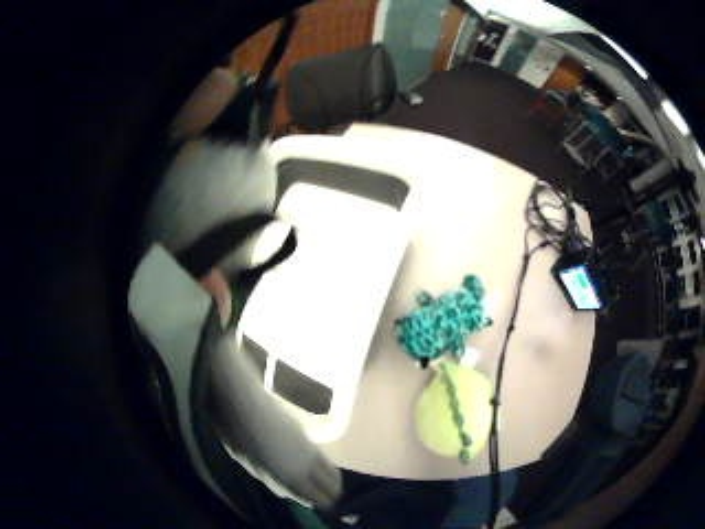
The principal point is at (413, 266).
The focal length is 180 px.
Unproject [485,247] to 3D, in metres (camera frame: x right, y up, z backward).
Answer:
(0.132, 0.034, -0.313)

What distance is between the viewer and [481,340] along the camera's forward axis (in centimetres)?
28.5

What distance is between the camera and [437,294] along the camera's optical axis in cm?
29.4

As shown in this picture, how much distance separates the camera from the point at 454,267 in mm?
304

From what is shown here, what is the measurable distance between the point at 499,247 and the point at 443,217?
4.66 inches

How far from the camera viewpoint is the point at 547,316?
291mm

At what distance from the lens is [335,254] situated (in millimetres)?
215

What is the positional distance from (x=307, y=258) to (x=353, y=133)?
0.349 m

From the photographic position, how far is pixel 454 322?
226mm

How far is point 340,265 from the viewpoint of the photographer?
0.210 metres

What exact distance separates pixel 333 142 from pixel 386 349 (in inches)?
12.97

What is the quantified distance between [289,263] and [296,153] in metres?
0.159

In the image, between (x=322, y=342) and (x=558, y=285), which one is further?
(x=558, y=285)

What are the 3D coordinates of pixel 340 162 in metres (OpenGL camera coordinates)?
(-0.092, 0.133, -0.192)

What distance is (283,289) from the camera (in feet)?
0.650

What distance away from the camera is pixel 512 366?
10.83 inches

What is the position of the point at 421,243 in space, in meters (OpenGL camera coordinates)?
(0.014, 0.040, -0.309)

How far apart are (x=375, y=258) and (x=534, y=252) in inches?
11.74

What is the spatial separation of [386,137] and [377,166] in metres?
0.243

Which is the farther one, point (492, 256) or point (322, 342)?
point (492, 256)
